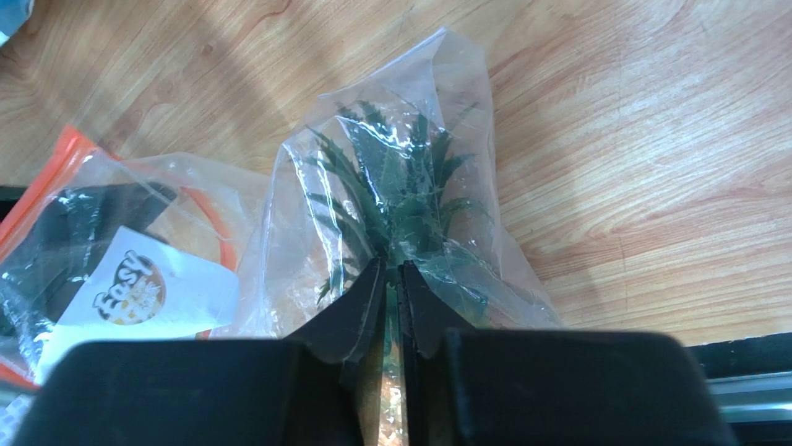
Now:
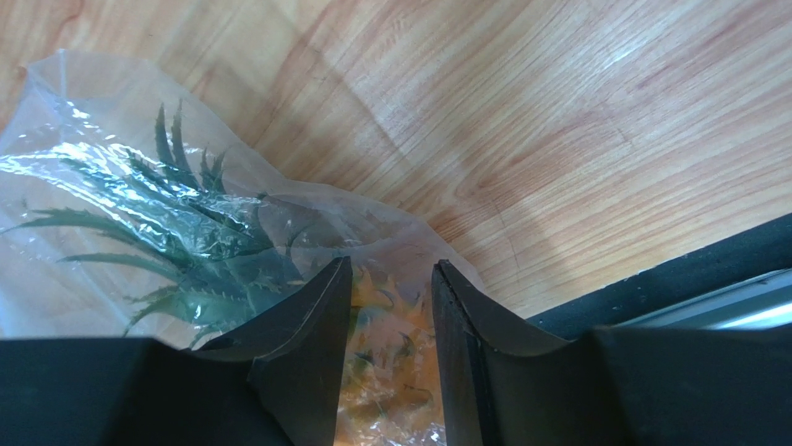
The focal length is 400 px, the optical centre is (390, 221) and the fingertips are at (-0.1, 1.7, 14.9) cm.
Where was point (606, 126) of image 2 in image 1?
[755, 203]
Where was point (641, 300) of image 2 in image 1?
[731, 363]
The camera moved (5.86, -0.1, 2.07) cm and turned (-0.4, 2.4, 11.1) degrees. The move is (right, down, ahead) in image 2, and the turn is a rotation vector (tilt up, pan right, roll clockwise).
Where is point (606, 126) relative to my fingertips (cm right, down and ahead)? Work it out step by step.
Match in image 1: (755, 203)
Lens distortion: small
With the camera's turn undone = (755, 203) rotated by (0.4, -2.4, -11.1) degrees = (716, 135)
Parallax in x = 716 − 606 = 110 px
Pixels from centre = 716 − 390 = 326 px
Depth = (focal length × move right − pixels from centre × move ahead) ÷ parallax = (400 × 5.86 − 326 × 2.07) ÷ 110 = (2344 − 674.82) ÷ 110 = 1669.18 ÷ 110 = 15.2 cm
Right of the camera = (x − centre x) × depth ÷ focal length = (606 − 390) × 15.2 ÷ 400 = 8.2 cm
Down from the camera = (y − centre y) × depth ÷ focal length = (126 − 221) × 15.2 ÷ 400 = -3.6 cm
From the fingertips = (right, down, depth) − fingertips = (8.2, -3.6, 15.2) − (-0.1, 1.7, 14.9) = (8.3, -5.3, 0.3) cm
Between the fingers? no
